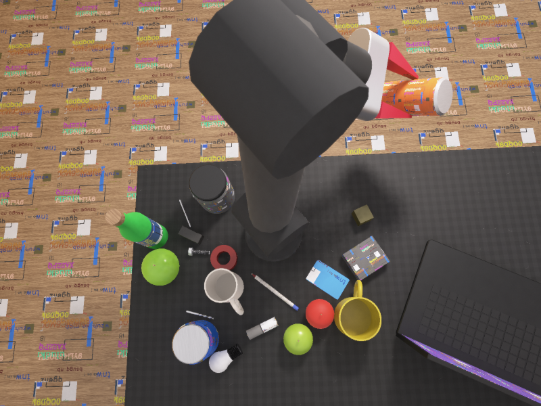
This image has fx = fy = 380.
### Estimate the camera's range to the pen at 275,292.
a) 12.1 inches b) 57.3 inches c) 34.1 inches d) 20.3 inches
c)

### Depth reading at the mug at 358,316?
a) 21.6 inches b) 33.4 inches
b)

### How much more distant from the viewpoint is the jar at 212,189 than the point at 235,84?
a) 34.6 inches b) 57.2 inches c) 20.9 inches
c)

